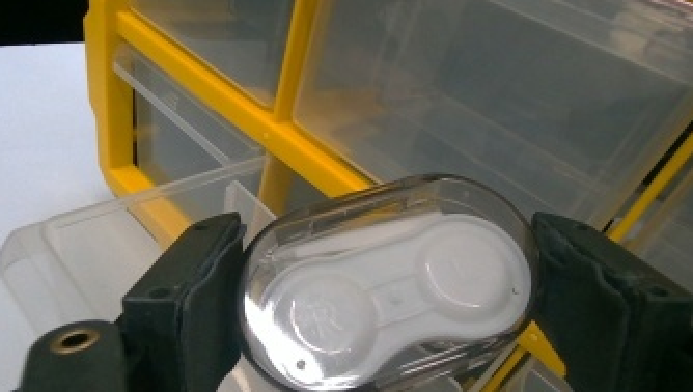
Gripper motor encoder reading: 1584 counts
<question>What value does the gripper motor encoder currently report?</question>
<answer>The gripper motor encoder reports 1584 counts.</answer>
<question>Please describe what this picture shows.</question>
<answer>A dark gripper holds a clear, rounded case containing a white contact lens case in front of a yellow-framed cabinet with transparent drawers, one of which is pulled out.</answer>
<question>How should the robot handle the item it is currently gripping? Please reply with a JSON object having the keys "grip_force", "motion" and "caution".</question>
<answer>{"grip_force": "gentle but secure", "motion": "slow and steady", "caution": "Avoid squeezing the smooth plastic shell hard enough to crack it or make it slip."}</answer>
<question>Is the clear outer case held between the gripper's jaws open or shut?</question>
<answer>The clear outer case is shut.</answer>
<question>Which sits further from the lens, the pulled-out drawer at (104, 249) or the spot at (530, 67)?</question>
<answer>pulled-out drawer at (104, 249)</answer>
